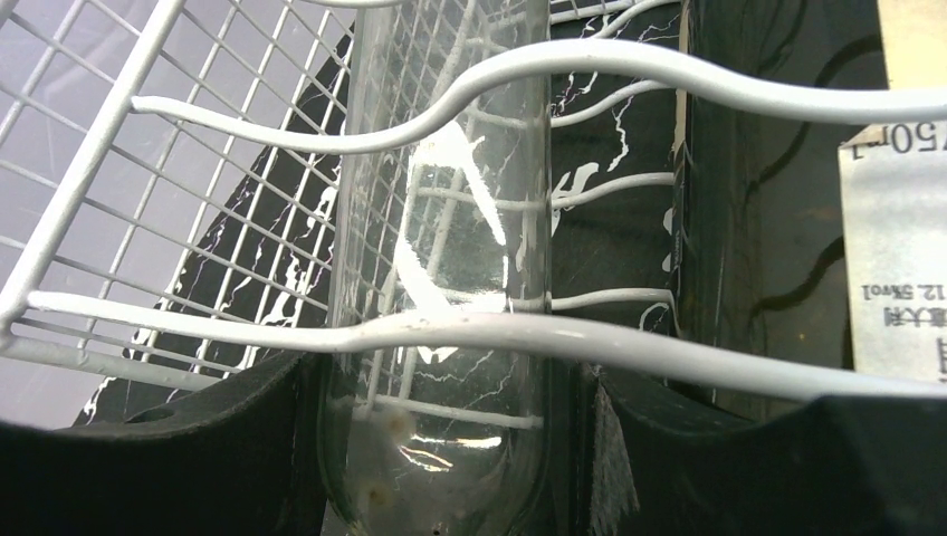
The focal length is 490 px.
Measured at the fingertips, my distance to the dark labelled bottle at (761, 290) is 9 cm.
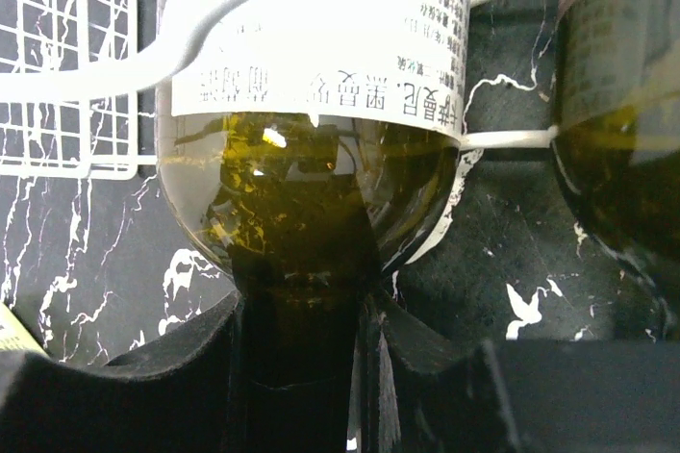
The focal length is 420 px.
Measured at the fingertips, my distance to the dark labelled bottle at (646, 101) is 11 cm.
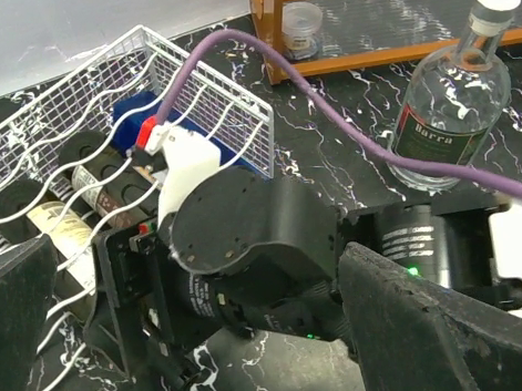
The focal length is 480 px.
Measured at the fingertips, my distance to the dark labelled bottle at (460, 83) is 41 cm.
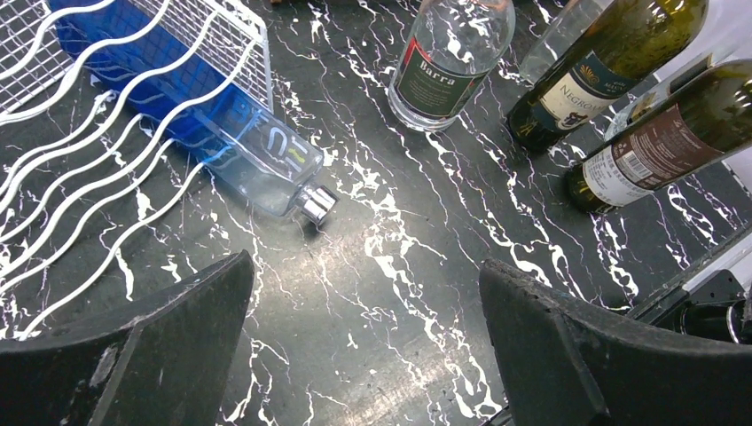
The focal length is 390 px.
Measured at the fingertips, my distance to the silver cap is 21 cm.
